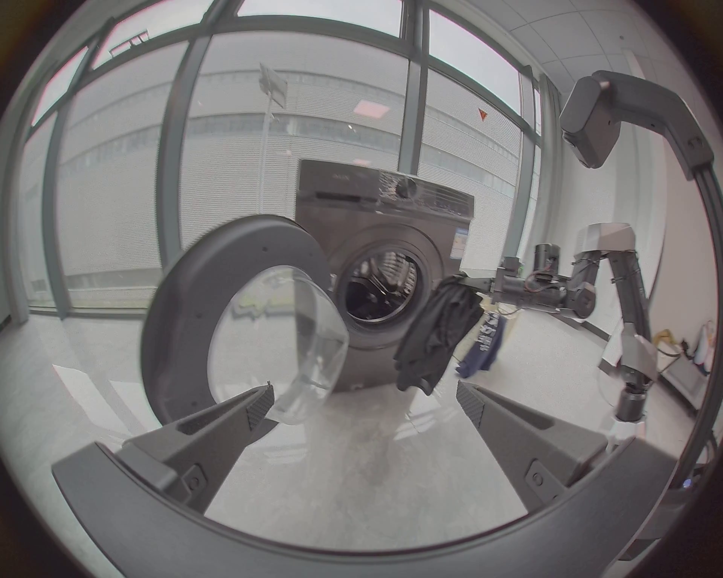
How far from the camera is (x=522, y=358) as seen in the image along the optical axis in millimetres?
1051

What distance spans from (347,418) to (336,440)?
105 millimetres

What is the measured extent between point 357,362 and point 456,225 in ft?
1.990

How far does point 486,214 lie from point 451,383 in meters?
1.607

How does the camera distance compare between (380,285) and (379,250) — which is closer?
(379,250)

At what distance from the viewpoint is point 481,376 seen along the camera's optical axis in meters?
0.910

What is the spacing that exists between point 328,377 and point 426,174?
146.7cm

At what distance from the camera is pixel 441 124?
1139 millimetres

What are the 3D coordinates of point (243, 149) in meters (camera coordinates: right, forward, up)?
(-0.700, 0.900, 0.823)

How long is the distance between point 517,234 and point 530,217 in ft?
0.837

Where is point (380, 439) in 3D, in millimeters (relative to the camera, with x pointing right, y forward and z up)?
(71, 589, -539)

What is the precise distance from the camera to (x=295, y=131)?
3.134 feet

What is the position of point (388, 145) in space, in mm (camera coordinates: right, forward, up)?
(185, 1137, 972)

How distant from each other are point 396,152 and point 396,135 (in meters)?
0.125

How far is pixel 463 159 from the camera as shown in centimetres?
131.3

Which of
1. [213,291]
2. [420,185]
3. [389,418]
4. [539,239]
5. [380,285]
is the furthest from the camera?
[539,239]

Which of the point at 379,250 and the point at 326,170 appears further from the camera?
the point at 379,250

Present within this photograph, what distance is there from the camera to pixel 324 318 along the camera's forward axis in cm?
40.6

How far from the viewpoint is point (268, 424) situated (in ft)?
1.110

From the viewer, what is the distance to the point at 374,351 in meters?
0.711

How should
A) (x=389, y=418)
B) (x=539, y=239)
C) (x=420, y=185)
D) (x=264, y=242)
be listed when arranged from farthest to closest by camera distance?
(x=539, y=239)
(x=389, y=418)
(x=420, y=185)
(x=264, y=242)

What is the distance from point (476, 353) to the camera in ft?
2.830

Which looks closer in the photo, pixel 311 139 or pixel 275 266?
pixel 275 266
